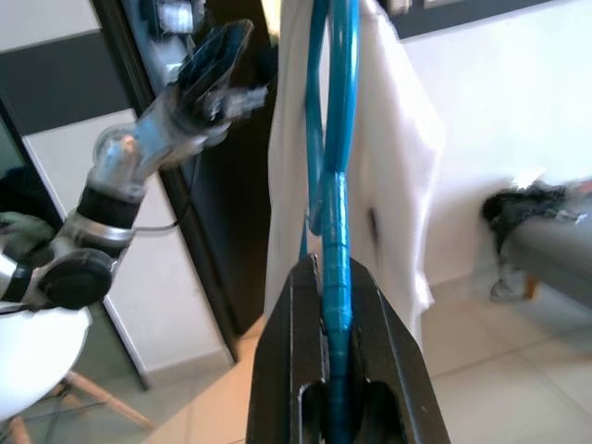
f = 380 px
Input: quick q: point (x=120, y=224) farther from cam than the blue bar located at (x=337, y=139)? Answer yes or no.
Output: yes
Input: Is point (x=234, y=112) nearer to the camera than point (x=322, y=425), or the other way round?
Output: point (x=322, y=425)
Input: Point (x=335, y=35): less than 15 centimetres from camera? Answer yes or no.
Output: yes
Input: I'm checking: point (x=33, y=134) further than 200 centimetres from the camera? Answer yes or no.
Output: no
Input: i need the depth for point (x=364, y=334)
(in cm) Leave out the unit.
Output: 7.0
